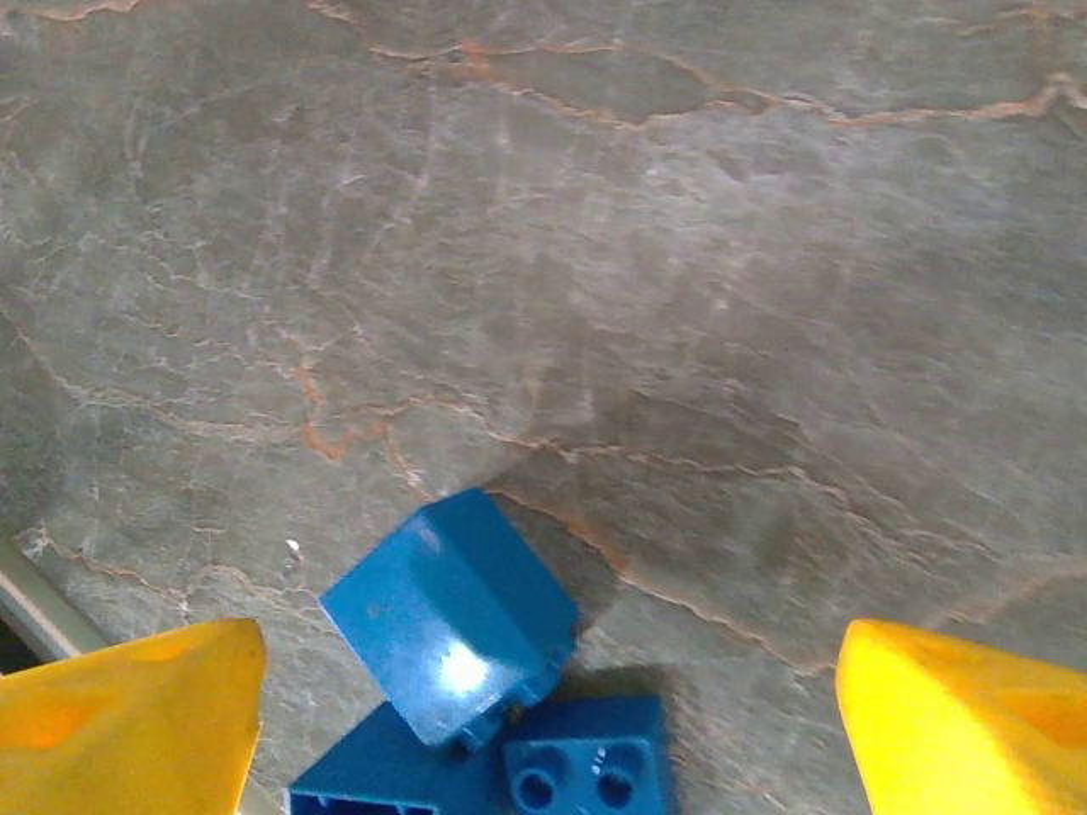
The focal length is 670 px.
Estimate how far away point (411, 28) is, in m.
0.163
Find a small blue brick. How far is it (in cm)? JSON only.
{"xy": [379, 771], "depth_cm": 12.8}
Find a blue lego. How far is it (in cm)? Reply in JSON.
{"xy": [454, 615], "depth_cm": 12.7}
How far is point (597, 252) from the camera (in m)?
0.152
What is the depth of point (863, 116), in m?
0.138
